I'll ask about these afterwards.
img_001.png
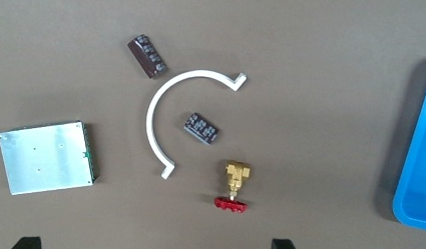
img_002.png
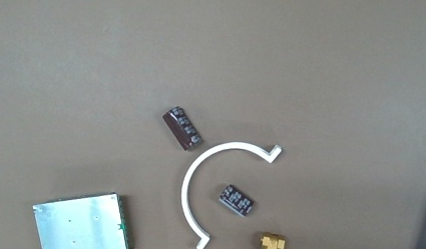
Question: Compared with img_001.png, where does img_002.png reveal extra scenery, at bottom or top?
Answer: top

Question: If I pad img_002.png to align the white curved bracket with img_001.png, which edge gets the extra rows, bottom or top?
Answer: bottom

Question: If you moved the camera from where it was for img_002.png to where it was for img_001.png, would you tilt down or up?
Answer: down

